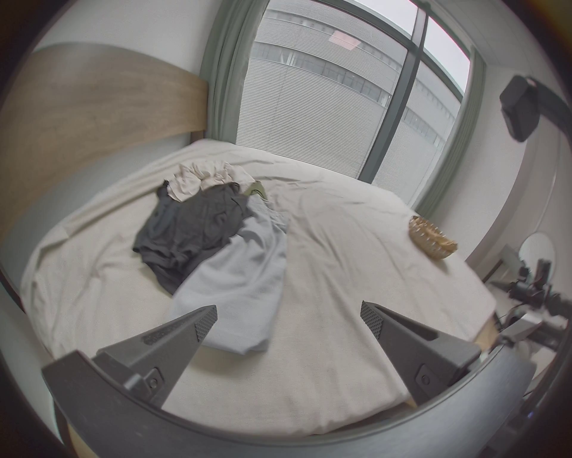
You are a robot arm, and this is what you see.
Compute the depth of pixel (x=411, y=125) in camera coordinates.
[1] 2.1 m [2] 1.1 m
2
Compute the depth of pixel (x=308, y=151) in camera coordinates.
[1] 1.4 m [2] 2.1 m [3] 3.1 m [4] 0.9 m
1
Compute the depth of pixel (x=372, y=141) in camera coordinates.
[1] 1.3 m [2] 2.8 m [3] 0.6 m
1
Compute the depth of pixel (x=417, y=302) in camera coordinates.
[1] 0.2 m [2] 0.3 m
2
